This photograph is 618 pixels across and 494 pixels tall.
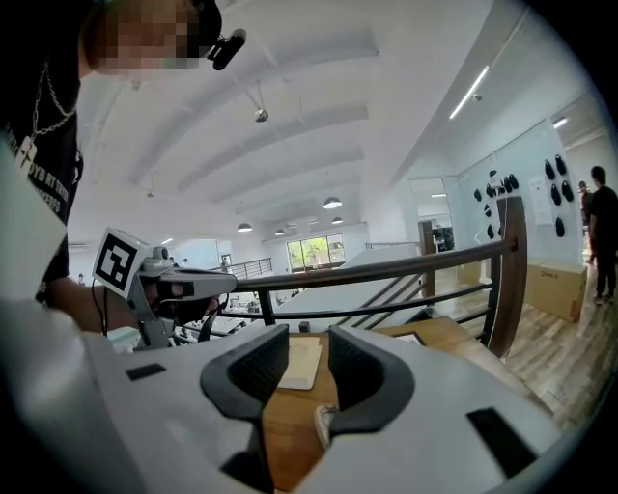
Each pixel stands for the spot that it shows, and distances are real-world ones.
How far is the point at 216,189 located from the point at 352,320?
5.059 meters

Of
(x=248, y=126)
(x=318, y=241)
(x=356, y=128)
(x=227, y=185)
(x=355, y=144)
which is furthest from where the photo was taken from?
(x=318, y=241)

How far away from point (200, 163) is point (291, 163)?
2.324 meters

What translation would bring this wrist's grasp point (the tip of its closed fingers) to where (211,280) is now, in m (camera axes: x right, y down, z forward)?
(-0.119, -0.015, 0.060)

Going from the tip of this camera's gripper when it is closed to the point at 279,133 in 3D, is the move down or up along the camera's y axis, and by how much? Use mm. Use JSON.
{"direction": "up", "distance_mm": 2514}

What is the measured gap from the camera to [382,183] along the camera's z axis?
2.680 m

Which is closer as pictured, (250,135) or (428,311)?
(428,311)

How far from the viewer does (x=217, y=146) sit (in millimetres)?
2416

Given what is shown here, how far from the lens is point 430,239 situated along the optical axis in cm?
164.8

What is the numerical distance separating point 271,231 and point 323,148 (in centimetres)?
375.5

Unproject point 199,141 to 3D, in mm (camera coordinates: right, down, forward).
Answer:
(-2210, -2212, 2101)

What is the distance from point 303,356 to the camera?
429mm

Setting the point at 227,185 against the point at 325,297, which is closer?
the point at 325,297

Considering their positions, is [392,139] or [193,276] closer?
[193,276]

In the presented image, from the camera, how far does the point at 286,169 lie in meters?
3.812

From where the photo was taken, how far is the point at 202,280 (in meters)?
0.155

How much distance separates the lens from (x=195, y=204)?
14.160ft

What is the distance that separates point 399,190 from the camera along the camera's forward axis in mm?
2647

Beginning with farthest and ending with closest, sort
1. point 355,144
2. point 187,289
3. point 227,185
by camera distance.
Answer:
point 227,185, point 355,144, point 187,289

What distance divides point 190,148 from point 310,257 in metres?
4.962

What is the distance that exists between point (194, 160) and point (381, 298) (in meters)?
4.701

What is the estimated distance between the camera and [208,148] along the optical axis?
2370mm

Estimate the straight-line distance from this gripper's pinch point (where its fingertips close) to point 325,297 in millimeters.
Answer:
2120

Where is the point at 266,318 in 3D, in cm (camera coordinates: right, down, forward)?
(-25.4, 39.7, 79.3)

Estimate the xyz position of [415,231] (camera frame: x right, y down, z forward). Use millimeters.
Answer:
(2143, -406, 2553)

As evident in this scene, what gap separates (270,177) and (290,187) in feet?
3.001

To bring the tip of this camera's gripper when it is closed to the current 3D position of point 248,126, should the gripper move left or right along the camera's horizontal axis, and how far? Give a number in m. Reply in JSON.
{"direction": "left", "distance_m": 1.154}
